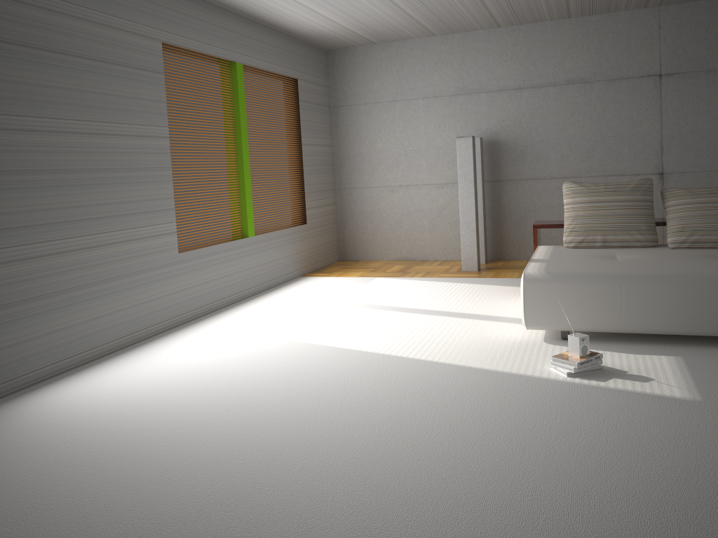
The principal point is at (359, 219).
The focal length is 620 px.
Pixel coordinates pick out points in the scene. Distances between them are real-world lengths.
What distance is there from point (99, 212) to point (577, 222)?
4.11 m

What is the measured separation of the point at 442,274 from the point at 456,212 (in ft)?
4.36

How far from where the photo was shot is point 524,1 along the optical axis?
7.03 m

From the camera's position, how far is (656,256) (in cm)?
493

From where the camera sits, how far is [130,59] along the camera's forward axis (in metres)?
5.20

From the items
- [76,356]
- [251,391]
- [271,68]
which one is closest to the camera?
[251,391]

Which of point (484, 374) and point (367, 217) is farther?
point (367, 217)

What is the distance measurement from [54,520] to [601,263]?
3922 millimetres

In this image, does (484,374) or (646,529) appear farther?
(484,374)

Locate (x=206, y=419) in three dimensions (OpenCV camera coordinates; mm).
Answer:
(-850, 1115, 3455)

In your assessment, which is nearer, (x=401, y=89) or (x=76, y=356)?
(x=76, y=356)

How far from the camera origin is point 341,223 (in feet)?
30.7

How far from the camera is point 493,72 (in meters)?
8.38

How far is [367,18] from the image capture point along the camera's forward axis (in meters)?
7.40

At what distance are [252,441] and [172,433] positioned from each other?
1.57ft

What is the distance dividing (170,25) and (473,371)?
410 centimetres

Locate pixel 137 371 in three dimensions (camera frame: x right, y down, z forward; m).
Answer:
(-1.58, 1.08, 4.41)

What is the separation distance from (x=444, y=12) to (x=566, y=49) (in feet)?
6.01

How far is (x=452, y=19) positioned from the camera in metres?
7.71

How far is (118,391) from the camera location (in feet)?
13.1

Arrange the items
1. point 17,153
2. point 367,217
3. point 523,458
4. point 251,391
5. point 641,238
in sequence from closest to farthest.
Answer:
1. point 523,458
2. point 251,391
3. point 17,153
4. point 641,238
5. point 367,217

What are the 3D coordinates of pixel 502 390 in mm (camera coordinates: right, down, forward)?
(842, 1005, 3638)

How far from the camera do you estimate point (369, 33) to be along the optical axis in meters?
8.19
